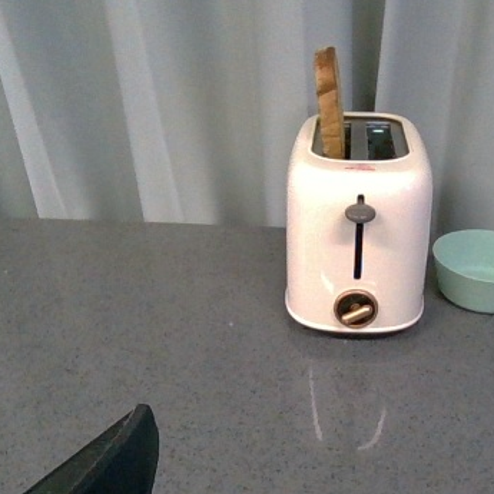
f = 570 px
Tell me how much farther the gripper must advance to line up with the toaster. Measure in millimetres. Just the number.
350
